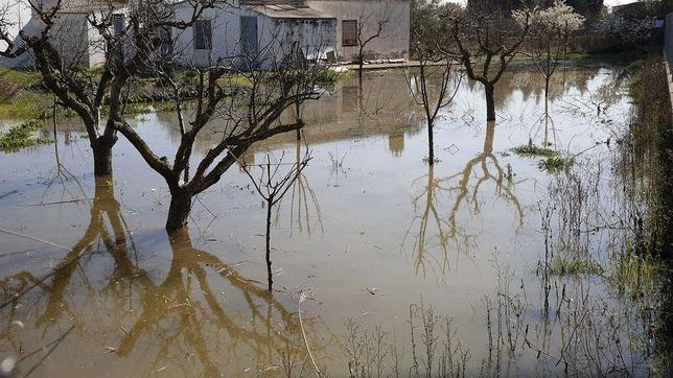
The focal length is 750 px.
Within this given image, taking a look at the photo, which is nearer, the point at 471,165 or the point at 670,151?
the point at 670,151

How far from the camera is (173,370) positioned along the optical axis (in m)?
5.36

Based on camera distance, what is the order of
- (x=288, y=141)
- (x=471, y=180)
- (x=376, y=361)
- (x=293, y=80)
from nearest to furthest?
(x=376, y=361), (x=293, y=80), (x=471, y=180), (x=288, y=141)

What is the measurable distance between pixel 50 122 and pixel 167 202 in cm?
793

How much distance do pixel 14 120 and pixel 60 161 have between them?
4490mm

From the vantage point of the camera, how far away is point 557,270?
6875 mm

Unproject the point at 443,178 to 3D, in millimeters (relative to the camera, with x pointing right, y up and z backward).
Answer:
(1565, 160, -10953)

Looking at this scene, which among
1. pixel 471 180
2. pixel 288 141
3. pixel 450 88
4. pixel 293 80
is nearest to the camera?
pixel 293 80

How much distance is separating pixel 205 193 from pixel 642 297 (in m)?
5.81

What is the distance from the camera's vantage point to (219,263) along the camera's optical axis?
24.6ft

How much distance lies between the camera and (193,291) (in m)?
6.82

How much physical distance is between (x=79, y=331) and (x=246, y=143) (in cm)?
271

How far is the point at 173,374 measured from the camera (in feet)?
17.4

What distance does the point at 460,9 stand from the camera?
3234cm

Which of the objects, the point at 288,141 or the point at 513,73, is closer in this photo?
the point at 288,141

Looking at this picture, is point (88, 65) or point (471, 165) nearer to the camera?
point (471, 165)

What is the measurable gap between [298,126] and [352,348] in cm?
304

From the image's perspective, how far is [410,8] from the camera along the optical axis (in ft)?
115

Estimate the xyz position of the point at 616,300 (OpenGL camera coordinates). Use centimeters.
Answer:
(231, -92, -619)

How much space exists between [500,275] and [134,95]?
48.1ft

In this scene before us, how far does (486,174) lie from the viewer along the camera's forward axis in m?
11.1

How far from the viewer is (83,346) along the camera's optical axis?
5695mm

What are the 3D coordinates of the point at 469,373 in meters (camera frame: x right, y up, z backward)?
(0.90, -1.25, -5.09)
